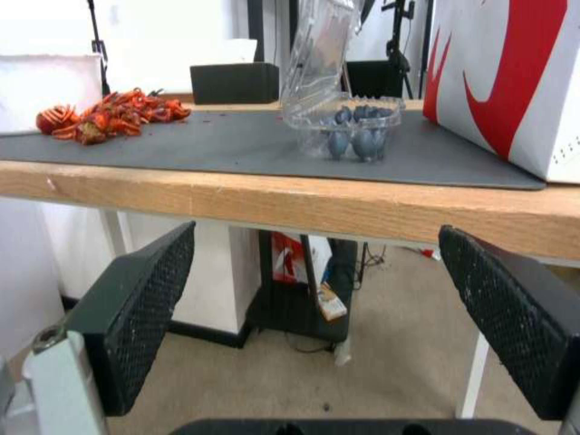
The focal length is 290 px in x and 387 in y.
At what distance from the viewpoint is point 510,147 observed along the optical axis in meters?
0.238

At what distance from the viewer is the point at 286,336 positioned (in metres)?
1.268

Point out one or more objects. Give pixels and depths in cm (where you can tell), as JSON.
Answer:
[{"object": "takeout container", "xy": [353, 125]}, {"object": "takeout bag", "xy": [513, 72], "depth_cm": 23.2}]

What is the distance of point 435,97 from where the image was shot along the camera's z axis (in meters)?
0.391

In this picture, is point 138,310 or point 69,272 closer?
point 138,310

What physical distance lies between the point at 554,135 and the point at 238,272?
108.9 centimetres

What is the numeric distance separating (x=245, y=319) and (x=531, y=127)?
1.182 m

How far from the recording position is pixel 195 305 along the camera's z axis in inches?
48.88

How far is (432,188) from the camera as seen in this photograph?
0.656 ft

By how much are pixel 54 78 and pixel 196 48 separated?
49.8 cm

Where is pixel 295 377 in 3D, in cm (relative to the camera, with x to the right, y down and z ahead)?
(1.3, 44.7, 110.4)

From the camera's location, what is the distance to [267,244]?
121.9 cm

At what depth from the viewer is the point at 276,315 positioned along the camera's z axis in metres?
1.263

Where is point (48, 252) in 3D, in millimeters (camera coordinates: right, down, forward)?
(-1139, 113, 1354)

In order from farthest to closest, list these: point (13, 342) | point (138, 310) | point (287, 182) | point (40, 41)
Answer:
point (13, 342)
point (40, 41)
point (287, 182)
point (138, 310)

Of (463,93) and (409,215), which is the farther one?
(463,93)

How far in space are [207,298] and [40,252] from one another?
81.7cm

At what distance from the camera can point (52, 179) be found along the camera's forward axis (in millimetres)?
284
